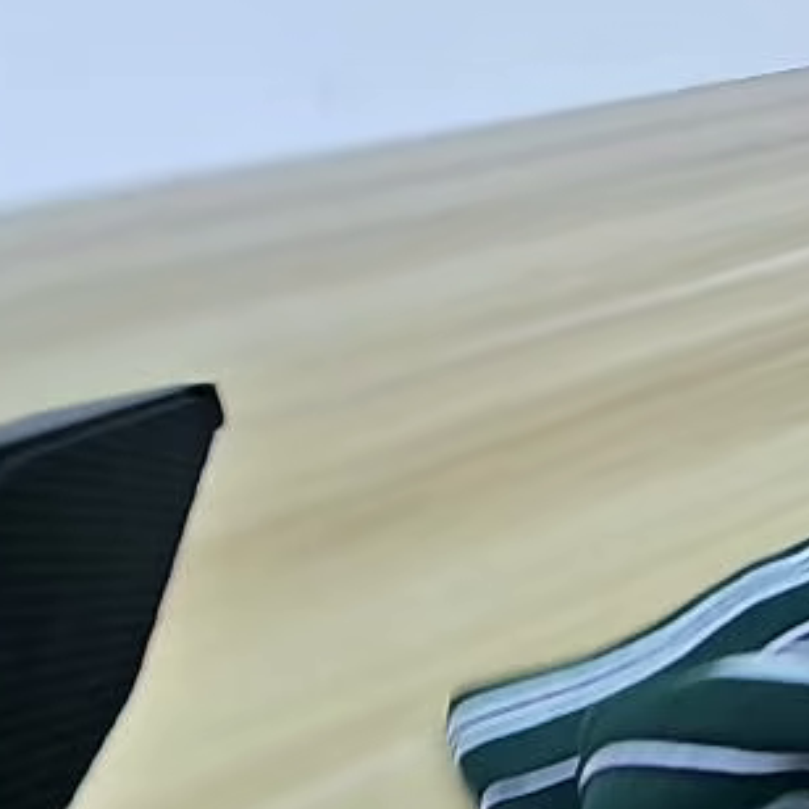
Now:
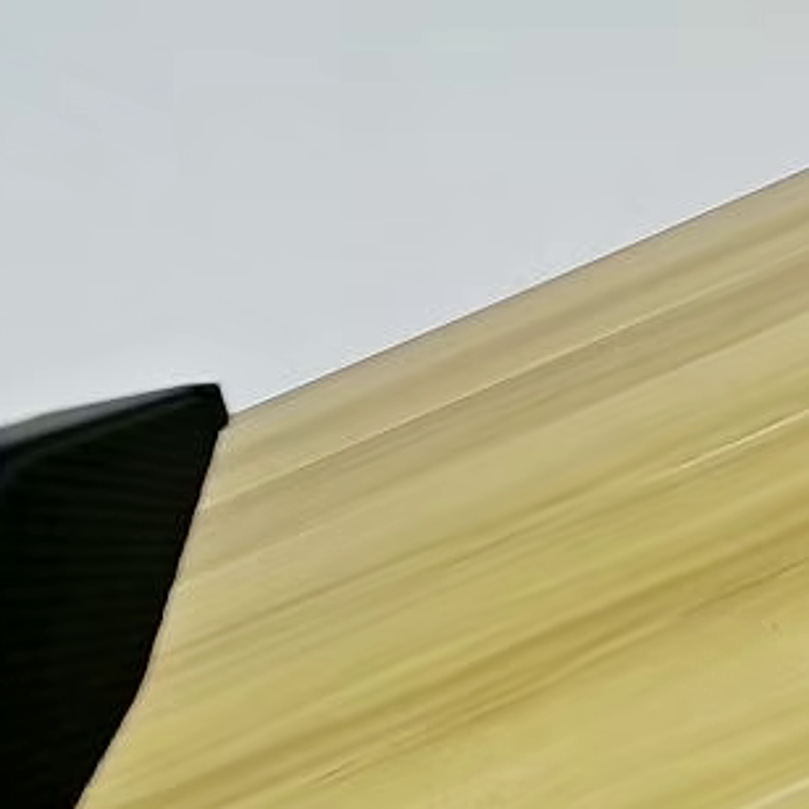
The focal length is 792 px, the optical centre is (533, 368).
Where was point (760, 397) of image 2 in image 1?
[429, 337]
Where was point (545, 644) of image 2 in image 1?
hidden
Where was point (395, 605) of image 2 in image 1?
out of view
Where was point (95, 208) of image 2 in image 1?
out of view
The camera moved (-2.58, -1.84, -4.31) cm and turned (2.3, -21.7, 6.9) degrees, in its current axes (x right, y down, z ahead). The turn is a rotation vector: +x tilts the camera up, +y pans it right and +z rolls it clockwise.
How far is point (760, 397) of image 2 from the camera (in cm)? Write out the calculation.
In image 1: (429, 337)
Lens distortion: small
Corrected for the turn = (429, 337) rotated by (-2.3, 21.7, -6.9) degrees = (732, 363)
Disparity in y = 363 − 397 = -34 px
Pixels from centre = 363 − 368 = -5 px
Depth = (focal length × move down − pixels from centre × move ahead) / disparity = (792 × (-1.84) − (-5) × (-4.31)) / (-34) = (-1457.28 − 21.55) / (-34) = -1478.83 / (-34) = 43.5 cm
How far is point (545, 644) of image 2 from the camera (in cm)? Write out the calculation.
In image 1: hidden, so can't triangulate
Estimated depth ≈ 32.3 cm
